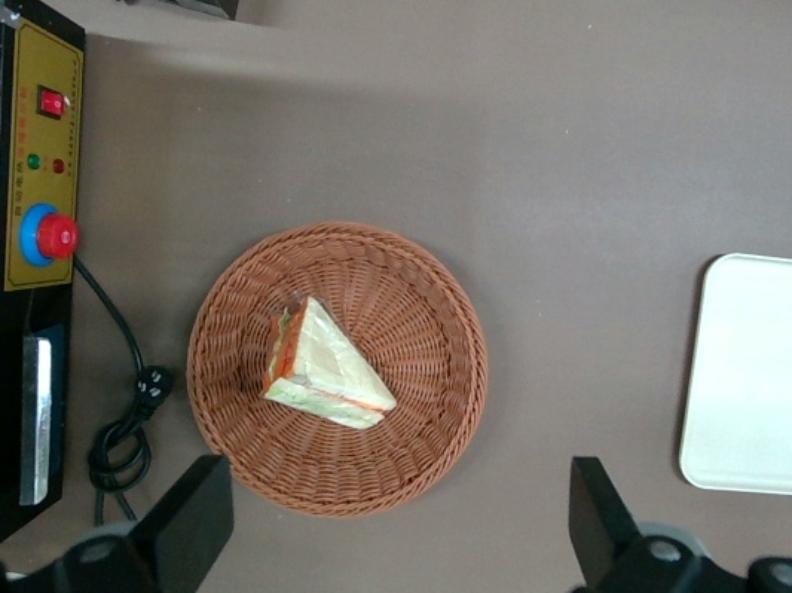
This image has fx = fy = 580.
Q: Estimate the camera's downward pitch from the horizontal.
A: 84°
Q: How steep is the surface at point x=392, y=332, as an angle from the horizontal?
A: 2°
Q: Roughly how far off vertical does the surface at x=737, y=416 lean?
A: 90°
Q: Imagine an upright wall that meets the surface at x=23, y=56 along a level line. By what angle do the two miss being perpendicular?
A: 87°
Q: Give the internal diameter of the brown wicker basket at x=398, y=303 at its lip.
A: 0.274 m
